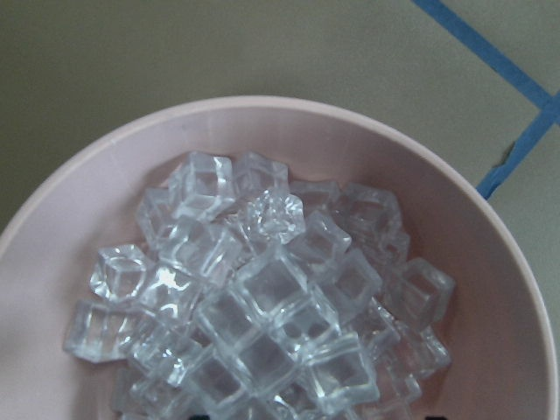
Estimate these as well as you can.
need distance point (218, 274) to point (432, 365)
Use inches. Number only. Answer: 4.3
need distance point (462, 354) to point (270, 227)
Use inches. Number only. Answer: 4.0
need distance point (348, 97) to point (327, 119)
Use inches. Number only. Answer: 4.0
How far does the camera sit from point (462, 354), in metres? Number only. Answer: 0.178
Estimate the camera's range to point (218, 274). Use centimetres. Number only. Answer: 17.0
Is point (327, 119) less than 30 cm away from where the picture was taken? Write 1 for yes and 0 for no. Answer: 1
